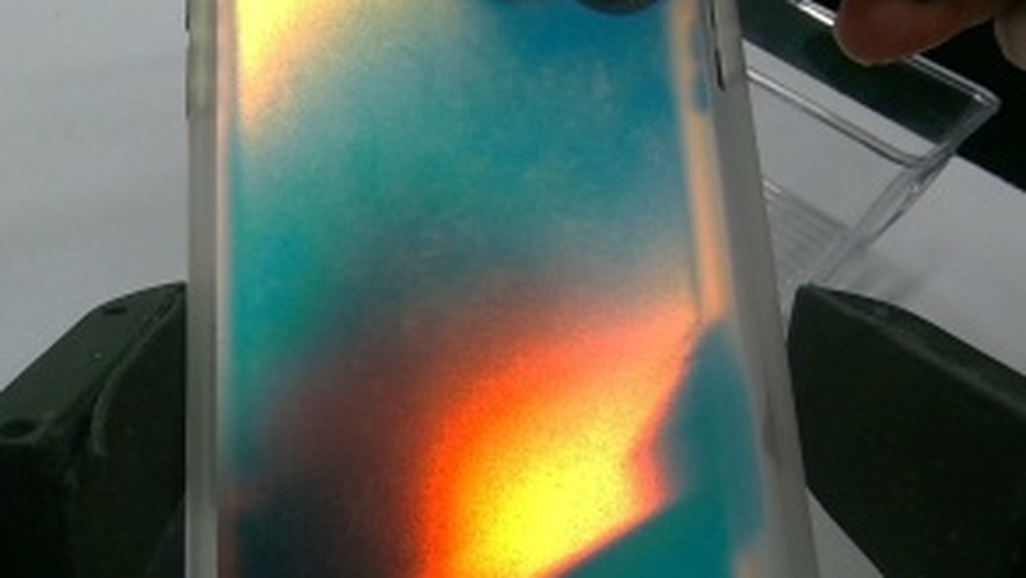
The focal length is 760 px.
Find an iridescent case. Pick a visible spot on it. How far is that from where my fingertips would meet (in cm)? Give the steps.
Where the fingertips would meet: pixel (477, 332), depth ≈ 11.2 cm
Iridescent case: pixel (498, 548), depth ≈ 8.3 cm
Forward = object depth − fingertip depth = 8.3 − 11.2 = -2.9 cm
Right of the fingertips ≈ 0.0 cm
Down from the fingertips ≈ 2.3 cm
Straight-line distance = √(forward² + right² + down²) = √((-2.9)² + 0.0² + 2.3²) = 3.7 cm
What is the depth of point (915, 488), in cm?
7.6
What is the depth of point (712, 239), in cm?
8.9
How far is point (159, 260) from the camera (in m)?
0.232
